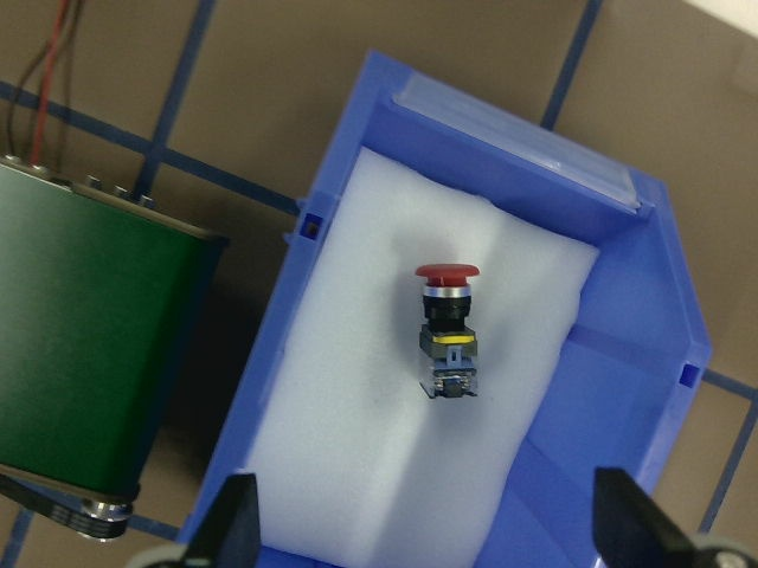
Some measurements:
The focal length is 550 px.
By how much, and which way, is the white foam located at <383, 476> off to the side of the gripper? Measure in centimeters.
left: 1.1

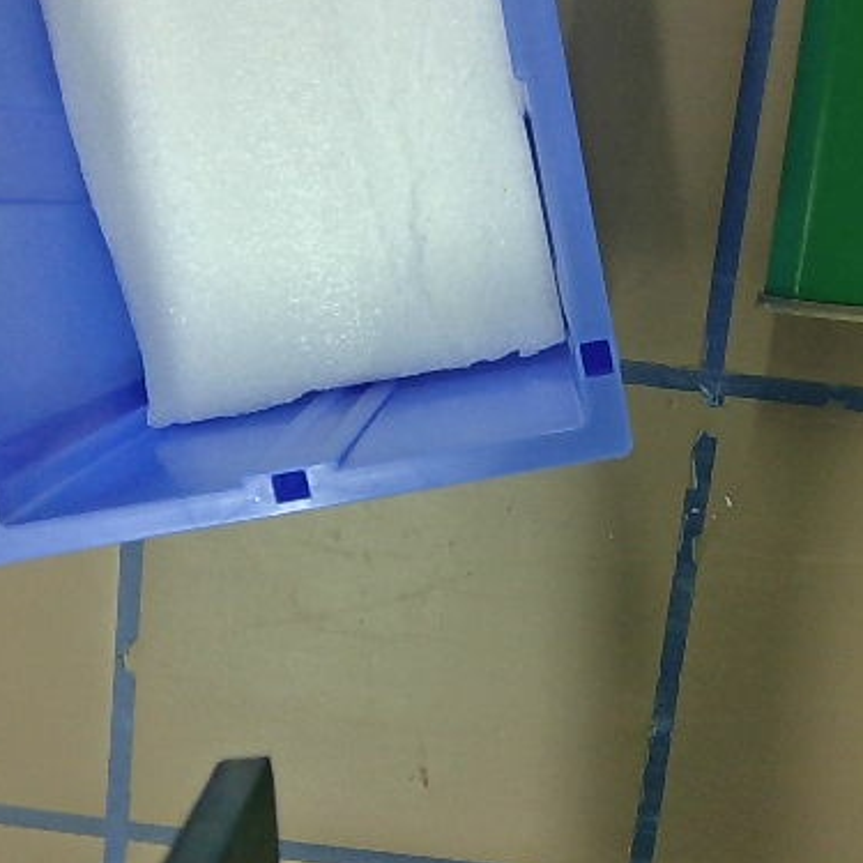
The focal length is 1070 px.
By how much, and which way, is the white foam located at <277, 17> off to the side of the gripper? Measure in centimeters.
left: 10.1

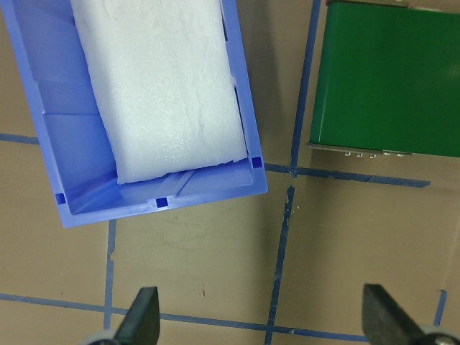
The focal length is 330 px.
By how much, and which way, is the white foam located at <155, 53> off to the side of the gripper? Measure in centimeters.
left: 10.5

